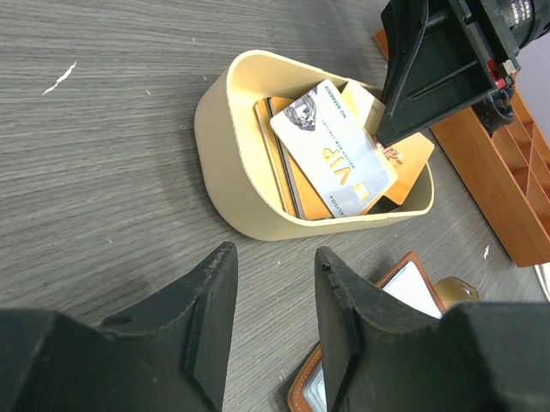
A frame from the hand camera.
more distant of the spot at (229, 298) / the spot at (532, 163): the spot at (532, 163)
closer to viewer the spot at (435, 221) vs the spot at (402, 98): the spot at (402, 98)
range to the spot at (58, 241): 6 inches
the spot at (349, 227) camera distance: 9 inches
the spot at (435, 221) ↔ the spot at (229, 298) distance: 12 inches
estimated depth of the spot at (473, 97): 10 inches
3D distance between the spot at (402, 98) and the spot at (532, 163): 16 inches
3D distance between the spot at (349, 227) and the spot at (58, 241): 6 inches
